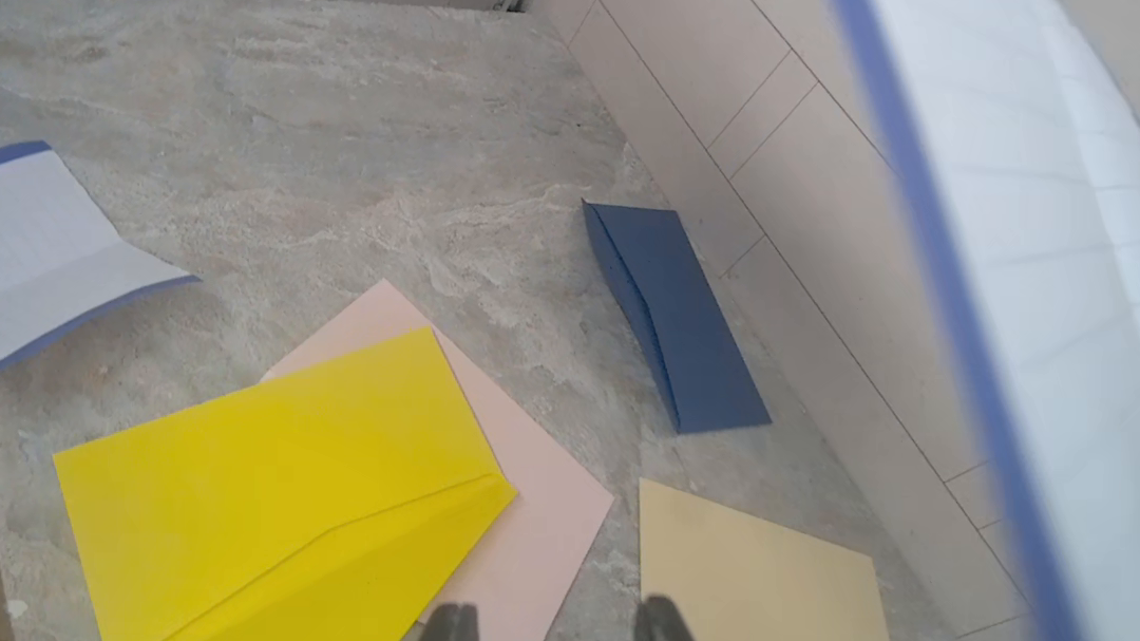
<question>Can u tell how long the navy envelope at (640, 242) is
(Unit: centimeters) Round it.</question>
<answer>Along its longest axis, the navy envelope at (640, 242) measures 22 cm.</answer>
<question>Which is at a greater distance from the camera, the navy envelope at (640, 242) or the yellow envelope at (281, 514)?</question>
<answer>Ranking the navy envelope at (640, 242) and the yellow envelope at (281, 514) by depth, the farther comes out as the navy envelope.</answer>
